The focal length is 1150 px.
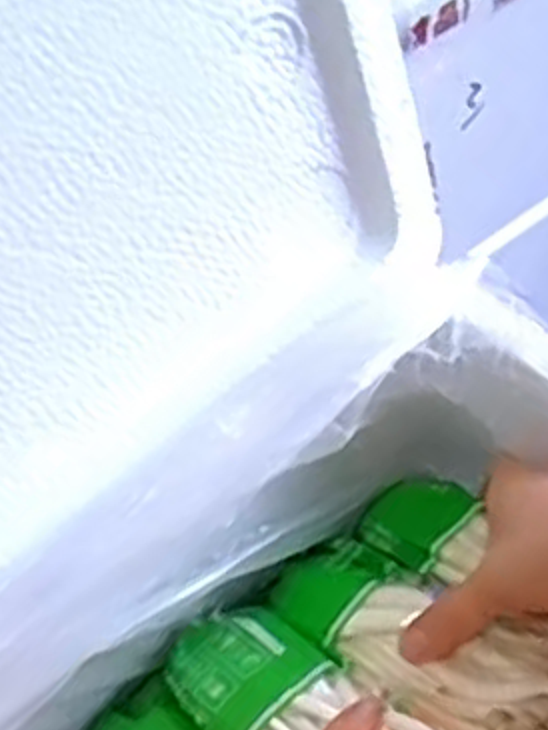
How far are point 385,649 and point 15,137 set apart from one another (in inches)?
10.34

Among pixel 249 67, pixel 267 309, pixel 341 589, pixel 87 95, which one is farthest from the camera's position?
pixel 341 589

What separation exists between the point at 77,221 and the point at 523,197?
0.531m

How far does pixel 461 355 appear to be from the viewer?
47.9 centimetres

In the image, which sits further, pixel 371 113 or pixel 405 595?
pixel 405 595

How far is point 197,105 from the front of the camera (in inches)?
16.16

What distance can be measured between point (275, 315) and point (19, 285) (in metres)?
0.112

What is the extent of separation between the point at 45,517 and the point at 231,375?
0.089 meters

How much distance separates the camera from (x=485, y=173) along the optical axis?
2.543 ft

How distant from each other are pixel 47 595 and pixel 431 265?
206 mm

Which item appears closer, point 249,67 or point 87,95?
point 87,95

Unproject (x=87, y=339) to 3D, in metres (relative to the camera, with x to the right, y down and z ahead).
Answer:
(-0.065, -0.009, 0.416)

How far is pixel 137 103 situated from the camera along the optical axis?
394 millimetres

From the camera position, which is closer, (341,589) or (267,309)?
(267,309)

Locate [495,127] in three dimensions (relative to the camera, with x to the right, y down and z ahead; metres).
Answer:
(0.142, -0.154, 0.733)

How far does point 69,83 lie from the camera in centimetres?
37.6

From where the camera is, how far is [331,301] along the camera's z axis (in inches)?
18.83

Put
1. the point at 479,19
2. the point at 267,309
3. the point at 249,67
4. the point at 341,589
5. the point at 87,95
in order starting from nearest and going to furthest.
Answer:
the point at 87,95 → the point at 249,67 → the point at 267,309 → the point at 341,589 → the point at 479,19

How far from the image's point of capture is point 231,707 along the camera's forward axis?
18.89 inches

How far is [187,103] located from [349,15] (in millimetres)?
71

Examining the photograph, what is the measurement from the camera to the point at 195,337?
446 millimetres

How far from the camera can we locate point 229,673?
48.7cm

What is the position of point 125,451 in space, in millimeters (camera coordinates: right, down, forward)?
(-55, 32, 438)
